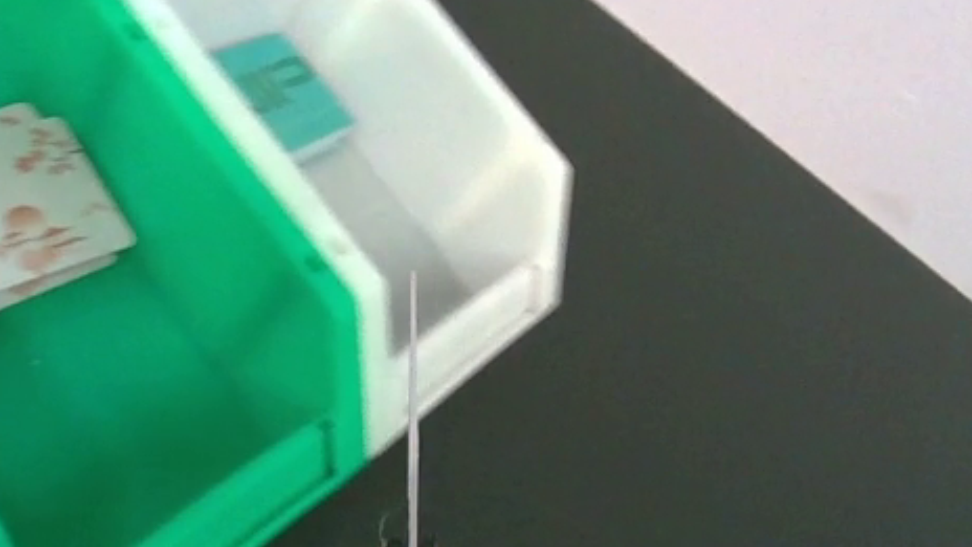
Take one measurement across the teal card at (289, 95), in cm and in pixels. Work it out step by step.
Real size ≈ 5.8 cm
Opposite edges: (243, 40), (331, 147)
Apparent size = √((331 − 243)² + (147 − 40)²) = 139 px
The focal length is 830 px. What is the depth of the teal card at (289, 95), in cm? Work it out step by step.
Depth = focal length × real size / apparent size = 830 × 5.8 / 139 = 34.6 cm
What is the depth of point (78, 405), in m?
0.262
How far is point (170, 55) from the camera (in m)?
0.245
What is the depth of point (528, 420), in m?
0.354
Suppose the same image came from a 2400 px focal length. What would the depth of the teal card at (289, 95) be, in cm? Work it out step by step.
Depth = focal length × real size / apparent size = 2400 × 5.8 / 139 = 100.1 cm
